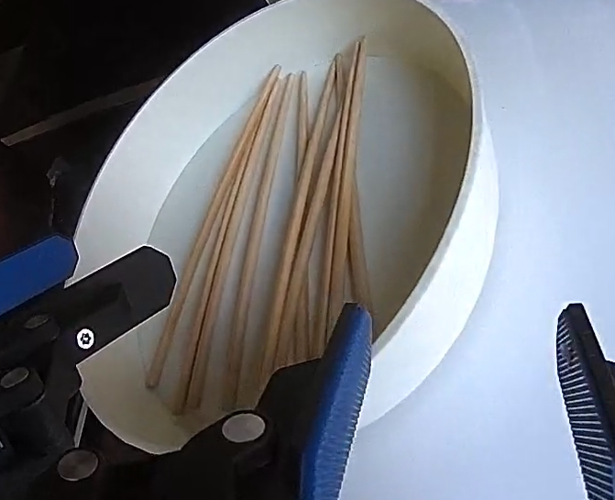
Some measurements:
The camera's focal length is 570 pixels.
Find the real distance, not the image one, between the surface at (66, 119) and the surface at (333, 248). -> 58.0 cm
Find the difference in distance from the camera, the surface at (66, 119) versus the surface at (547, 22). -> 39.9 cm
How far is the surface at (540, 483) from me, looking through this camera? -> 21.7 cm
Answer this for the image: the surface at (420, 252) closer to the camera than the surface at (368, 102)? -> Yes
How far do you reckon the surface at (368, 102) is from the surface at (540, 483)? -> 24.1 cm
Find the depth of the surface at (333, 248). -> 29.9 cm
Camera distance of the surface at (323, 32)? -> 36.5 cm
